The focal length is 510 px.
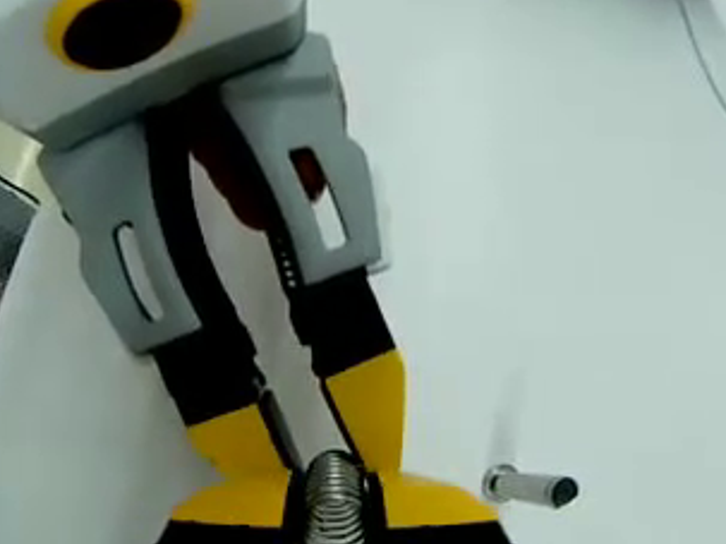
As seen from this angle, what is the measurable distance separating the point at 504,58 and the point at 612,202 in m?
0.106

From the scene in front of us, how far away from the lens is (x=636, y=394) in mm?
217

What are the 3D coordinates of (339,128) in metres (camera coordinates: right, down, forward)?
(-0.006, -0.038, 0.130)

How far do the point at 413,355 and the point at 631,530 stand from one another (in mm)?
141

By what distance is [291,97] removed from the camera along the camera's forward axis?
0.411 ft

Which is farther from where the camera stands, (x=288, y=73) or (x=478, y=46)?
(x=478, y=46)

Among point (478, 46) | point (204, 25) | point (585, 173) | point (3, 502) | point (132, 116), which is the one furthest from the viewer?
point (478, 46)

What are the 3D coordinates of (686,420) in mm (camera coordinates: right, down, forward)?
(166, 79, 215)

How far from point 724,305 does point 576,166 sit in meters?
0.123

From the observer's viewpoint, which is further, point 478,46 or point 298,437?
point 478,46

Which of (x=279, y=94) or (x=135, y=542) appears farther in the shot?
(x=135, y=542)

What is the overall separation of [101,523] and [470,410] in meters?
0.165

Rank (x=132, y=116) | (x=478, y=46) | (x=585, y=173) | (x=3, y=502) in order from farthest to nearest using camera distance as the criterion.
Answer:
1. (x=478, y=46)
2. (x=585, y=173)
3. (x=3, y=502)
4. (x=132, y=116)

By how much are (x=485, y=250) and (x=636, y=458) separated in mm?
128

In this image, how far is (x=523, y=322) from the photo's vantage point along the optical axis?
0.223 metres

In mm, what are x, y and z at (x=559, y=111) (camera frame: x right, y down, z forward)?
(115, -91, 267)

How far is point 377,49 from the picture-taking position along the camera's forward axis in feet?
0.879

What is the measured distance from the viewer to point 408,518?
85mm

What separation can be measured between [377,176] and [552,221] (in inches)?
3.59

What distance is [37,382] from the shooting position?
0.190 m

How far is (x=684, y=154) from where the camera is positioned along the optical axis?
27.0 cm

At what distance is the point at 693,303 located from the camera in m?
0.236

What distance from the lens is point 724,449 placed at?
0.693ft
